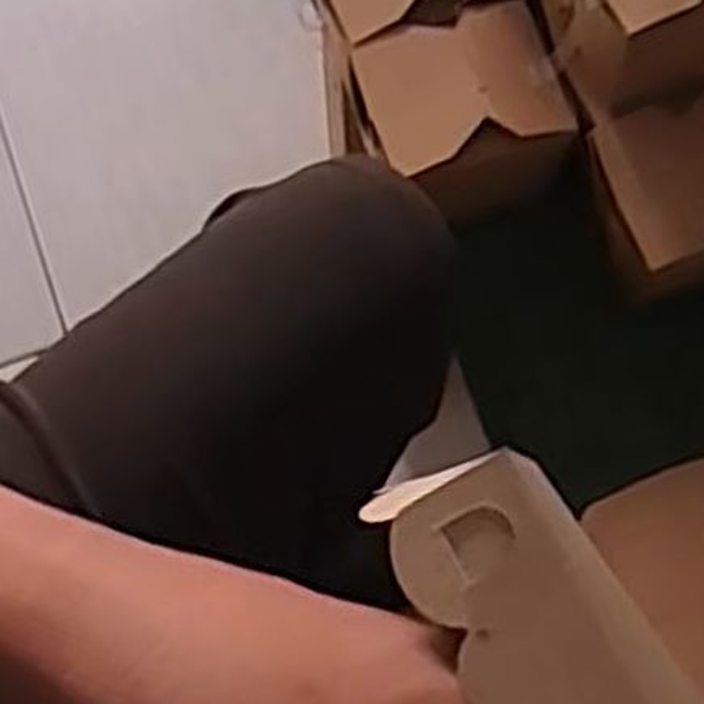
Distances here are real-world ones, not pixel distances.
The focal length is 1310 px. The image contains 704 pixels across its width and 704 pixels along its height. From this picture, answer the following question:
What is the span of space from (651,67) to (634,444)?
0.20 meters

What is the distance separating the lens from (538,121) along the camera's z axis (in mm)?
653

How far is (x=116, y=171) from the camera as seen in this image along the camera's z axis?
3.901 ft

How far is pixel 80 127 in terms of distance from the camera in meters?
1.18

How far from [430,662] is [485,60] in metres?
0.48

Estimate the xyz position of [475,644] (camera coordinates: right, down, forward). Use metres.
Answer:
(0.023, 0.055, 0.243)

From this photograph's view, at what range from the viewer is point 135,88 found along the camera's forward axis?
46.57 inches

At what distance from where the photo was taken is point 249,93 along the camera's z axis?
1.16 metres

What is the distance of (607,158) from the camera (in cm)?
65.7

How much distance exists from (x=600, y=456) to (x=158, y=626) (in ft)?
1.60

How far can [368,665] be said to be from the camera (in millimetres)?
241

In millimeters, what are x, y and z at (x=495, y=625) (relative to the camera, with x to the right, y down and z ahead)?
(27, 51, 243)

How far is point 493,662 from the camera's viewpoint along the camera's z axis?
0.793 feet

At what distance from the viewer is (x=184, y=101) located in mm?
1169

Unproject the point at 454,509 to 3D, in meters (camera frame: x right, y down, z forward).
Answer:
(0.020, 0.030, 0.249)
